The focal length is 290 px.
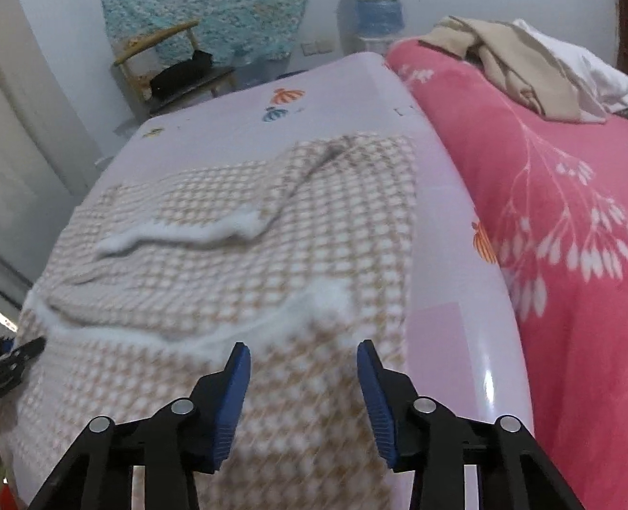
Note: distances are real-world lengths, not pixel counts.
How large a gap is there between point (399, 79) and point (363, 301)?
0.402m

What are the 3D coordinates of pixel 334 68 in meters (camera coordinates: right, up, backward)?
(0.041, 0.355, -0.477)

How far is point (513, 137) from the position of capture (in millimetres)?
237

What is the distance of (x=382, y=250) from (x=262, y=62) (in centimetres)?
167.4

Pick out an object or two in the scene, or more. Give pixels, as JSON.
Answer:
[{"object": "pink floral blanket", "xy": [561, 204]}]

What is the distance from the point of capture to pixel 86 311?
0.185 meters

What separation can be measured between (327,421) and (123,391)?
134 mm

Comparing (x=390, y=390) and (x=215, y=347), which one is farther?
(x=215, y=347)

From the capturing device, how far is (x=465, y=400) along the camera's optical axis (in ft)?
0.450

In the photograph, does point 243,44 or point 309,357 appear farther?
point 243,44

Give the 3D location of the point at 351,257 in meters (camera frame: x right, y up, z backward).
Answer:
(0.024, -0.001, -0.183)

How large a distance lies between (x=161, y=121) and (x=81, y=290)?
0.478m

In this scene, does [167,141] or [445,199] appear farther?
[167,141]

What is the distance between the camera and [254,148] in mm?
345

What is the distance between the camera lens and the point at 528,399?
0.133 m

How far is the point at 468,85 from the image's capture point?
1.025 ft

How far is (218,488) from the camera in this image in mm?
119

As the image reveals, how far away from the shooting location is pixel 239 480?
0.120m
